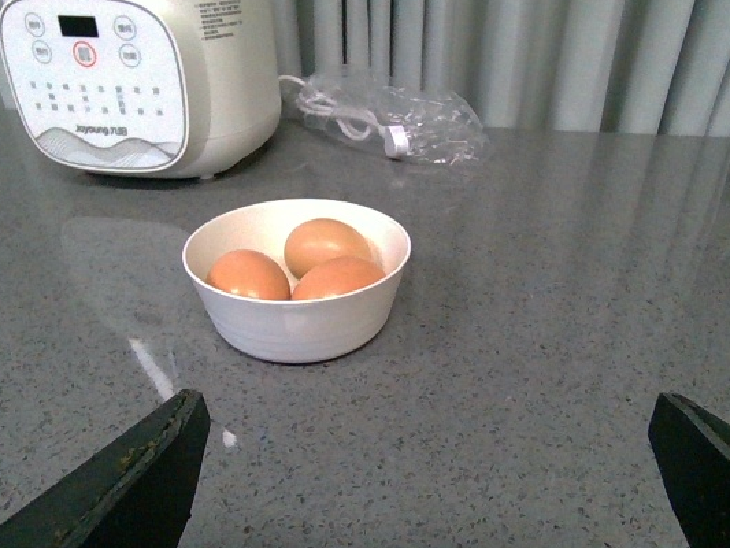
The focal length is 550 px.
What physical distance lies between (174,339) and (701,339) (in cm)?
29.0

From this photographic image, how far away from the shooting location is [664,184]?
0.515m

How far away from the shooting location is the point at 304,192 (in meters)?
0.482

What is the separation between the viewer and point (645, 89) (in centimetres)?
65.8

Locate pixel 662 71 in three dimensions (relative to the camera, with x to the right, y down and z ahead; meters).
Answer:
(0.354, -0.241, 0.642)

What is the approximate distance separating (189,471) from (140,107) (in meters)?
0.404

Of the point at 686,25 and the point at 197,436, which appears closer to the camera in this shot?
the point at 197,436

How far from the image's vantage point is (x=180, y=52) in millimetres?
410

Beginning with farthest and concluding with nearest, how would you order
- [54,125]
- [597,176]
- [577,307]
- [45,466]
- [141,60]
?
[597,176] > [54,125] > [141,60] > [577,307] > [45,466]

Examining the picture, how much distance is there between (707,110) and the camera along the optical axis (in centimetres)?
65.4

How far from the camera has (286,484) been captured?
0.213 m

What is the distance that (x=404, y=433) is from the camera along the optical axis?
236 mm

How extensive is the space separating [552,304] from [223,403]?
7.81 inches

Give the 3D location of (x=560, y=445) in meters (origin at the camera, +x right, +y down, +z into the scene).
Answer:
(0.084, 0.074, 0.230)

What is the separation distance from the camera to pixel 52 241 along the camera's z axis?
39.4 cm

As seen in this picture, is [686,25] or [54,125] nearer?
[54,125]

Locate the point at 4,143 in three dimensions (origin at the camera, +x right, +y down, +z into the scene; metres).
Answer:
(-0.391, -0.142, 0.597)

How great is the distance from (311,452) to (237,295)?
0.083 m

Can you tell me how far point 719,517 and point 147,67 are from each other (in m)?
0.444

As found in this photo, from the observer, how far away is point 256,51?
488mm

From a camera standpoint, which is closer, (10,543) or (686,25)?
(10,543)

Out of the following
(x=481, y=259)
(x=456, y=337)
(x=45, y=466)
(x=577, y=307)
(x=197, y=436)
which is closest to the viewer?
(x=197, y=436)

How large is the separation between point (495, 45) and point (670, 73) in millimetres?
211
